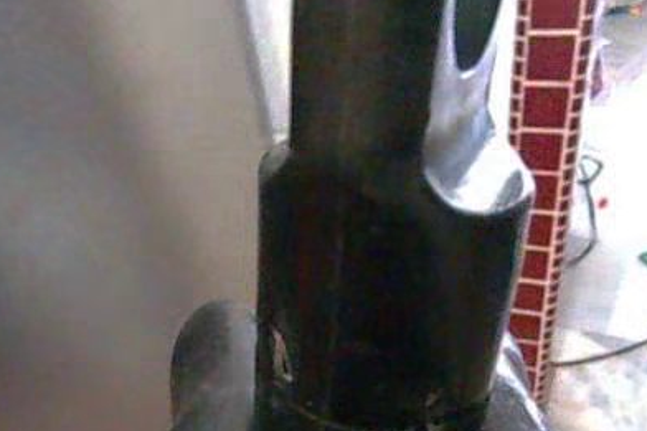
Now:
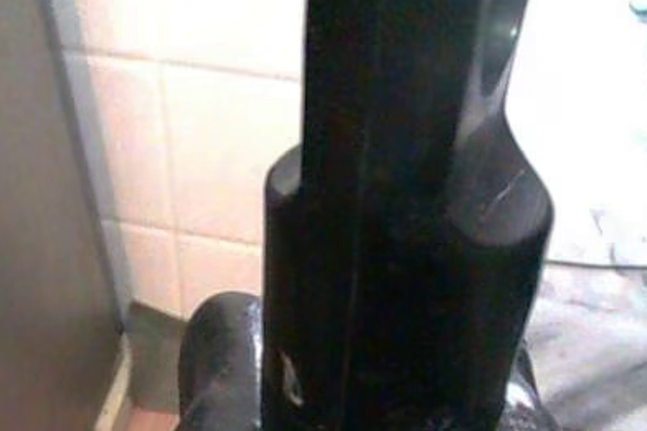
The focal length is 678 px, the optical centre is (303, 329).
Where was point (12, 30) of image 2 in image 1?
[233, 126]
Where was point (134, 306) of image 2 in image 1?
hidden
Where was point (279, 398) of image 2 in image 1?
on the gripper
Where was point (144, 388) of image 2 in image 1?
out of view
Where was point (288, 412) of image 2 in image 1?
on the gripper
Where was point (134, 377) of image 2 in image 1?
out of view
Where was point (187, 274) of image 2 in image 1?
hidden
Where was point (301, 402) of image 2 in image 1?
on the gripper
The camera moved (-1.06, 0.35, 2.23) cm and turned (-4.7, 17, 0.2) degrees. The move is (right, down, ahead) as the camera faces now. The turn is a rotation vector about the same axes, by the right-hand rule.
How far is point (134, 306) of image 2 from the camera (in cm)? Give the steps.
Match in image 1: hidden, so can't triangulate
Estimated depth ~ 104.6 cm
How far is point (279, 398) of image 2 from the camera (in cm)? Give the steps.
Match in image 1: it moves with the camera, so can't triangulate
Estimated depth ~ 6.4 cm
